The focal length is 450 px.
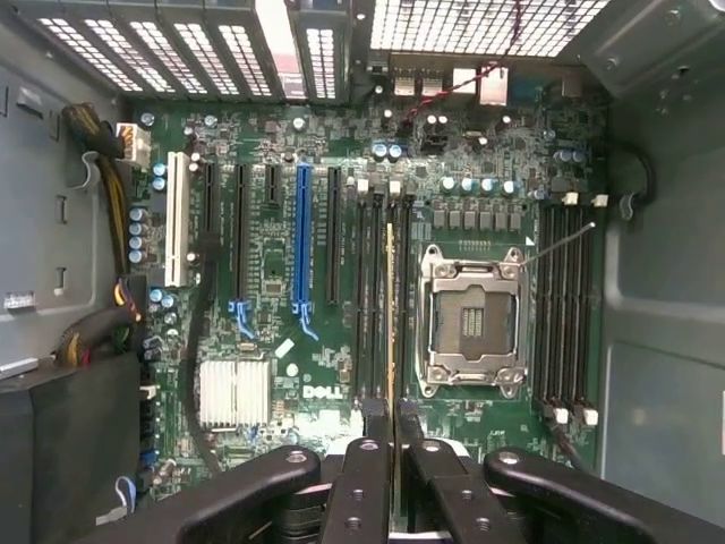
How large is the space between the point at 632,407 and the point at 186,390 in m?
0.288

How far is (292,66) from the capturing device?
0.815ft

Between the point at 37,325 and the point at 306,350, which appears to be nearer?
the point at 37,325

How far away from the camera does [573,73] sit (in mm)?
282

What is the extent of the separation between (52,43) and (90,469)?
0.216 metres

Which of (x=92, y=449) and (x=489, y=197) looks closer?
(x=92, y=449)

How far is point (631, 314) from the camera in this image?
28.3cm

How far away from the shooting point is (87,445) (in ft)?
0.731

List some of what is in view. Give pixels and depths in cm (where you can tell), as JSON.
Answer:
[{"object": "green motherboard", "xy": [272, 272], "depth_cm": 30.1}, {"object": "ram", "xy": [391, 329]}]

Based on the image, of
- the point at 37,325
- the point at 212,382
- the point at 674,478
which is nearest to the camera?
the point at 37,325

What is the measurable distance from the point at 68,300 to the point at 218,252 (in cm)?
8.6

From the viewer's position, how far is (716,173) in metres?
0.221

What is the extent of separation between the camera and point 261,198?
0.300 metres

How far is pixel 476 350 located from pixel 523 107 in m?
0.171

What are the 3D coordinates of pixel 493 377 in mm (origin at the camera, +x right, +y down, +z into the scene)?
(90, 68, 303)

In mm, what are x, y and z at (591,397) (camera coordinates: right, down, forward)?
(161, 84, 310)

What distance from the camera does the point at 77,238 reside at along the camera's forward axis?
0.831ft

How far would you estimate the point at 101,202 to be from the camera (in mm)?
276
